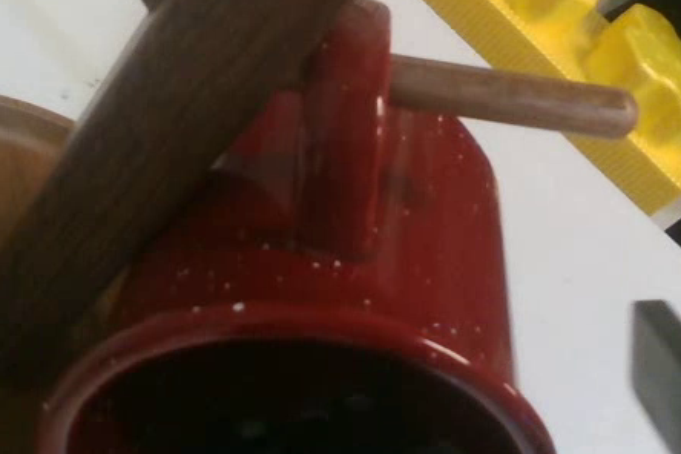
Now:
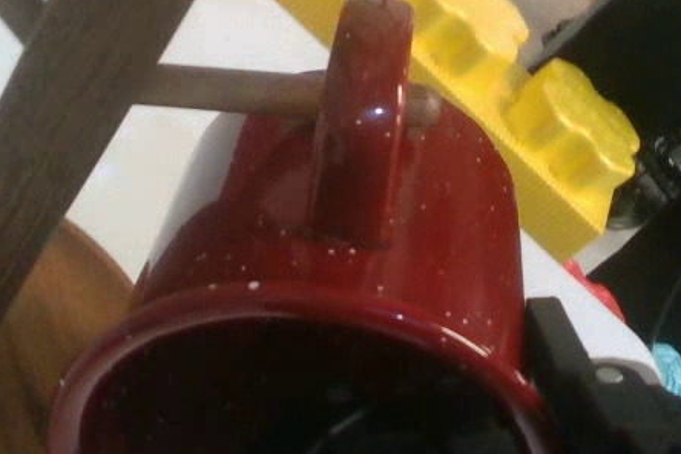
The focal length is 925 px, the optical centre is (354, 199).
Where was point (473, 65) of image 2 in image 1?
[550, 9]
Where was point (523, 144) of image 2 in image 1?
hidden
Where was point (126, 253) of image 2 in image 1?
hidden
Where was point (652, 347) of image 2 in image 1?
out of view
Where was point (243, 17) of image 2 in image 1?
out of view
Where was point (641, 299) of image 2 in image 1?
out of view
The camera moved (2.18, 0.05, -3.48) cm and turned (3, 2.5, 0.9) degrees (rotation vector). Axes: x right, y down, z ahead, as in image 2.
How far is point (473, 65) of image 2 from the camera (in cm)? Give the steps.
Same point in image 1: (550, 9)
Lens distortion: small
Corrected for the turn = (550, 9) rotated by (-3, -2.5, -0.9) degrees = (504, 58)
Disparity in x = 504 - 473 = 31 px
Pixels from centre = 504 - 354 = 150 px
Depth = (focal length · move right - pixels from centre · move ahead) / disparity = (925 · 2.18 - 150 · (-3.48)) / 31 = (2016.5 - (-522)) / 31 = 2538.5 / 31 = 81.9 cm
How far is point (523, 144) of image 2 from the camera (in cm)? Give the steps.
Same point in image 1: hidden, so can't triangulate
Estimated depth ≈ 84.1 cm
